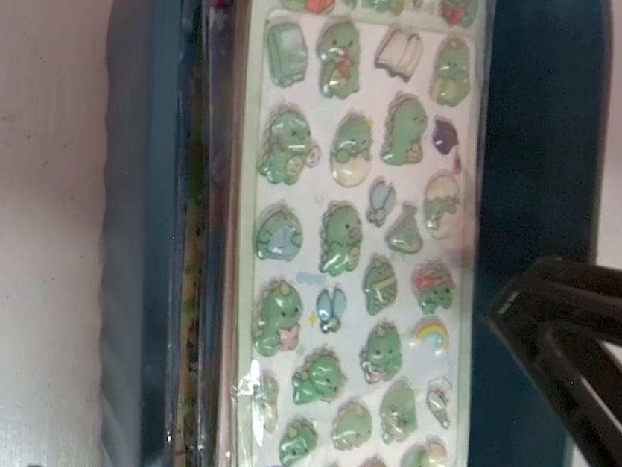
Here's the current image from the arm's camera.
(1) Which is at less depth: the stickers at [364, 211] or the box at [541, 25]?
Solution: The stickers.
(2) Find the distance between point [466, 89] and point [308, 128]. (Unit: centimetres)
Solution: 6.8 cm.
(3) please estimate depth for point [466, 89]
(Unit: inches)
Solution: 7.6 in.
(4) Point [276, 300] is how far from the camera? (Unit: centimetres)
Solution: 15.3 cm.
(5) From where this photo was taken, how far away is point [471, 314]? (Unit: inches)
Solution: 8.4 in.
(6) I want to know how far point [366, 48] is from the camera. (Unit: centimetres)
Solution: 16.1 cm.
